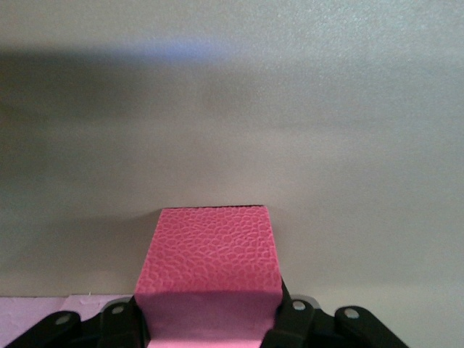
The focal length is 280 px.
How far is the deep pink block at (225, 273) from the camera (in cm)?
11.9
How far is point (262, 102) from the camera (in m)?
0.140
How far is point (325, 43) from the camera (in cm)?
13.1
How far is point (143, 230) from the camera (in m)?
0.169
